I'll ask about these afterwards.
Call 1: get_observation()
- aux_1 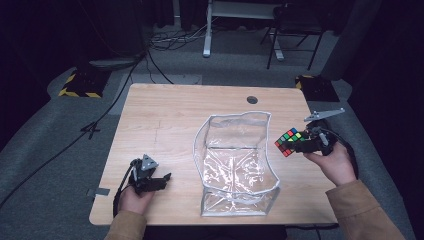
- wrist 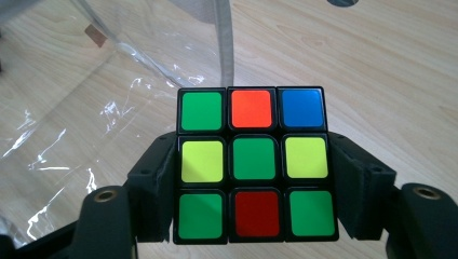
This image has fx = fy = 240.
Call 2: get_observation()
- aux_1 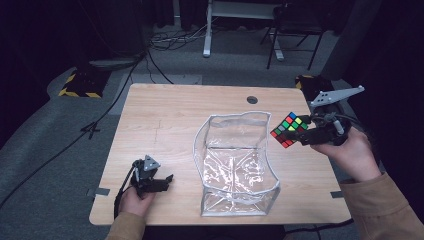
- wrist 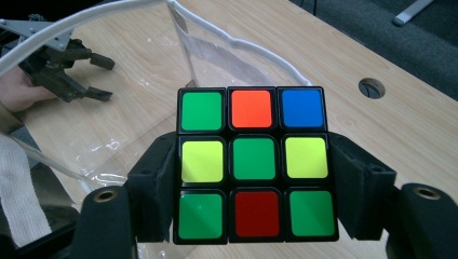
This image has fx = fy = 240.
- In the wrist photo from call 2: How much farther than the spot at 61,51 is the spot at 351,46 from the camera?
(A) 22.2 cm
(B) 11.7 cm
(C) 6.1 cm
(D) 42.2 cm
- B
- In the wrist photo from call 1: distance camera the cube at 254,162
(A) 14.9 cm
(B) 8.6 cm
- B
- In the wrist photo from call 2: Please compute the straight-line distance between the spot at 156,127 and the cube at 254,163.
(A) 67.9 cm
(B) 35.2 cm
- B
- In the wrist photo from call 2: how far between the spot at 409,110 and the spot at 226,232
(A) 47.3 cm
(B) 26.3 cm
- A
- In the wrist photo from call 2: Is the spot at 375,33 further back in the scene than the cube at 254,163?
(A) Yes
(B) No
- A
